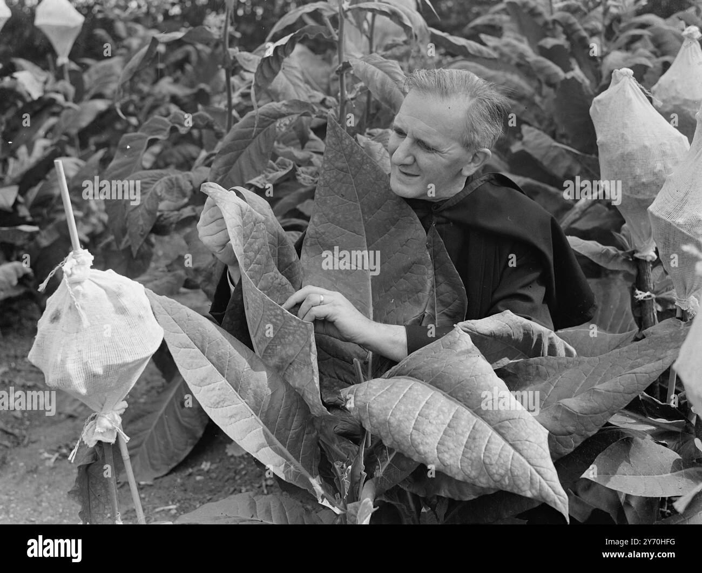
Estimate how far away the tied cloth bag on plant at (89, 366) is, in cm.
140.3
